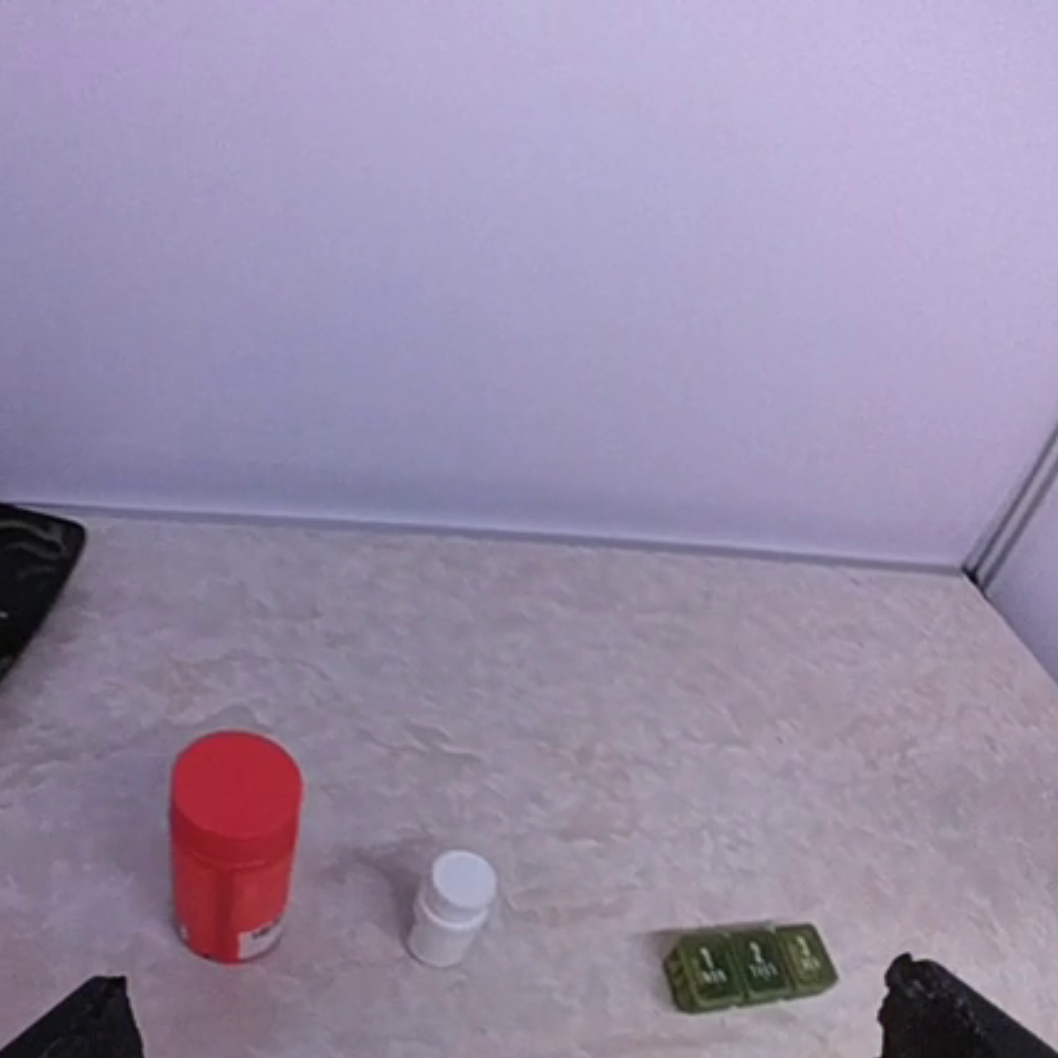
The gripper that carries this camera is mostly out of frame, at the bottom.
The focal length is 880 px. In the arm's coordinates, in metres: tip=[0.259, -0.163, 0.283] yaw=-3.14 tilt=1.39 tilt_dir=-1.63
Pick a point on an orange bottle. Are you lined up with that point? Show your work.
Orange bottle: pixel (236, 781)
Where the gripper would land if lowered straight down: below the picture
Offset right in the picture ≈ -0.056 m
Offset up in the picture ≈ 0.165 m
Picture right, in the arm's axes = (cos(yaw), sin(yaw)) = (cos(-3.14), sin(-3.14)) = (-1.000, -0.002)
Picture up, in the arm's axes = (-sin(yaw), cos(yaw)) = (0.002, -1.000)
Move = offset right × picture right + offset up × picture up = -0.056 × (-1.000, -0.002) + 0.165 × (0.002, -1.000) = (0.056, -0.165) m
Target = tip + move = (0.259, -0.163) + (0.056, -0.165) = (0.315, -0.328) m
Distance to move = √(0.056² + (-0.165)²) = 0.174 m
Lined up (within 0.02 m)? 0.174 ≥ 0.02, so no
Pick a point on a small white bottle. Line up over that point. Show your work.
Small white bottle: pixel (457, 893)
Where the gripper would land if lowered straight down: below the picture
Offset right in the picture ≈ 0.042 m
Offset up in the picture ≈ 0.167 m
Picture right, in the arm's axes = (cos(yaw), sin(yaw)) = (cos(-3.14), sin(-3.14)) = (-1.000, -0.002)
Picture up, in the arm's axes = (-sin(yaw), cos(yaw)) = (0.002, -1.000)
Move = offset right × picture right + offset up × picture up = 0.042 × (-1.000, -0.002) + 0.167 × (0.002, -1.000) = (-0.042, -0.167) m
Target = tip + move = (0.259, -0.163) + (-0.042, -0.167) = (0.217, -0.330) m
Distance to move = √((-0.042)² + (-0.167)²) = 0.172 m
Lined up before moving (within 0.02 m)? 0.172 ≥ 0.02, so no
